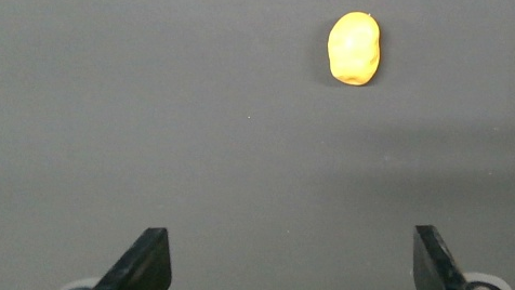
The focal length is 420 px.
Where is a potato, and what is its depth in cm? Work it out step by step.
Pixel: (355, 49)
Opposite edges: (353, 12), (353, 84)
Apparent size = 84 - 12 = 72 px
Physical size ≈ 9.3 cm
Distance from the camera = focal length · physical size / apparent size = 420 · 9.3 / 72 = 54.3 cm
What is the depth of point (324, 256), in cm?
63.3
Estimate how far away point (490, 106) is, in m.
0.575
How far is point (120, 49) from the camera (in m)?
0.591
